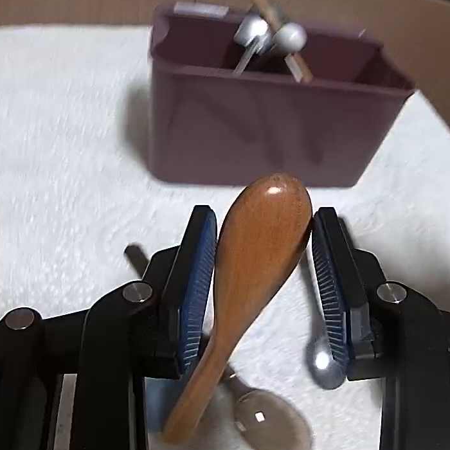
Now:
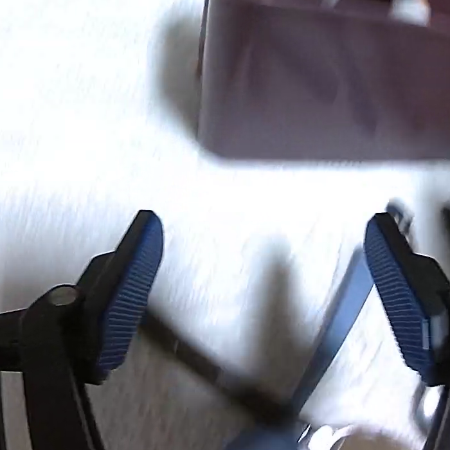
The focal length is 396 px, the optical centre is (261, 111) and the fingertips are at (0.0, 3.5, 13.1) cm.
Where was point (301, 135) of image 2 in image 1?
[222, 165]
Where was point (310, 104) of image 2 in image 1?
[234, 143]
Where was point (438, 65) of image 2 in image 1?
[329, 113]
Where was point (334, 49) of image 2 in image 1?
[252, 103]
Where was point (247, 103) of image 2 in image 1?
[183, 144]
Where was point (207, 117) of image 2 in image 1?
[153, 155]
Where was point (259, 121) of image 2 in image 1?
[193, 157]
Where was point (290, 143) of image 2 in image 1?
[214, 171]
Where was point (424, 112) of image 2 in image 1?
[320, 149]
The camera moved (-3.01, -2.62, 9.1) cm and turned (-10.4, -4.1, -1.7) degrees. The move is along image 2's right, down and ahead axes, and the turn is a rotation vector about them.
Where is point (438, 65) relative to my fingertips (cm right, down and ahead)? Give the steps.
Same point in image 1: (329, 113)
Lens distortion: too large to triangulate
Depth ~ 15.8 cm
Right of the camera ~ 7.6 cm
Down from the camera ~ -2.0 cm
From the fingertips = (right, down, depth) - fingertips = (7.6, -2.0, 15.8) - (0.0, 3.5, 13.1) = (7.6, -5.5, 2.7) cm
Between the fingers? no
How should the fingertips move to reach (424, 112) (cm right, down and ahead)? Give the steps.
Same point in image 1: (320, 149)
Lens distortion: too large to triangulate
Depth ~ 18.6 cm
Right of the camera ~ 8.1 cm
Down from the camera ~ 0.1 cm
From the fingertips = (right, down, depth) - fingertips = (8.1, 0.1, 18.6) - (0.0, 3.5, 13.1) = (8.1, -3.4, 5.5) cm
Between the fingers? no
